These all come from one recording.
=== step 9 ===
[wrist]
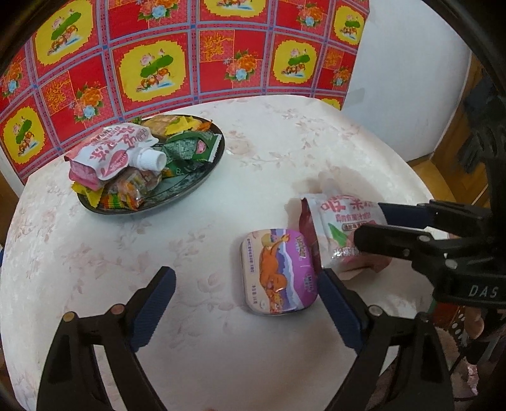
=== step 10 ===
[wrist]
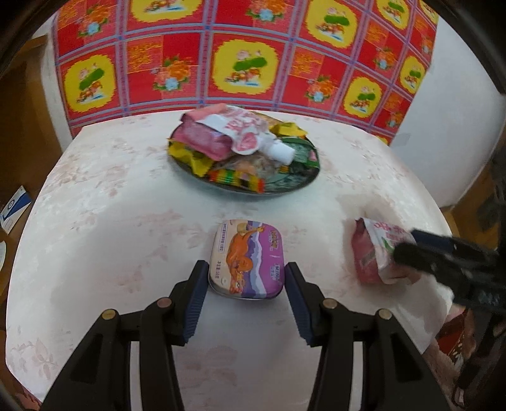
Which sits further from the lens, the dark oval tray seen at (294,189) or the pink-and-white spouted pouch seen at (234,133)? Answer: The dark oval tray
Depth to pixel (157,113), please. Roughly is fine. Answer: 275 mm
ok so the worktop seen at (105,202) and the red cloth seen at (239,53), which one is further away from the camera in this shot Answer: The red cloth
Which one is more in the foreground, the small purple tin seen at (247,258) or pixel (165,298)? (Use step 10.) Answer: Pixel (165,298)
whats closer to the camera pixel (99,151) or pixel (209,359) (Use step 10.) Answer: Pixel (209,359)
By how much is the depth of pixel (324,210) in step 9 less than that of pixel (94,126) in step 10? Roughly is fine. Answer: 109 mm
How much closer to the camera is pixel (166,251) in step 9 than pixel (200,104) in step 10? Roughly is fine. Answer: 175 mm
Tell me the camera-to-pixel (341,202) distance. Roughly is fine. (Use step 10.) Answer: 197 mm
